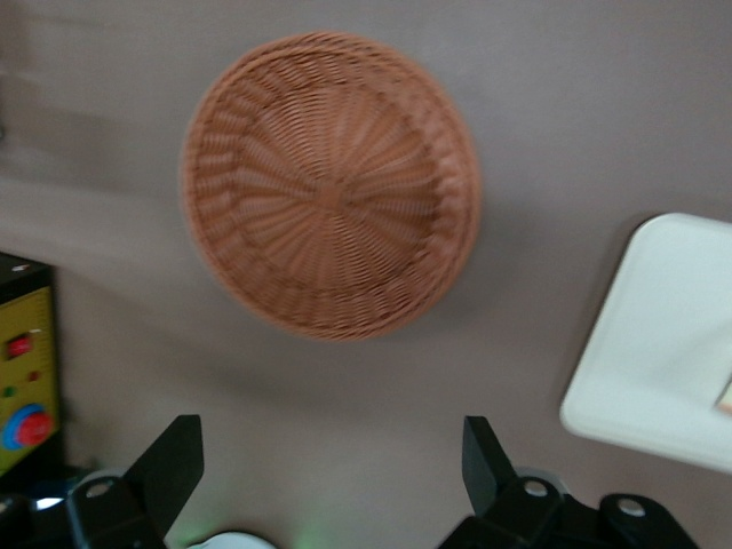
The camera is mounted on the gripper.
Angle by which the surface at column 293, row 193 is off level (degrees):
1
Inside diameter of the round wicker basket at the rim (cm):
27
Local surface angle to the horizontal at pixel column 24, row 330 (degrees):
90
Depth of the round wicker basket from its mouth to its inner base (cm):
5
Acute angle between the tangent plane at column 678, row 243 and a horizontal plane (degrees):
1
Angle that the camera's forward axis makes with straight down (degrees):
21
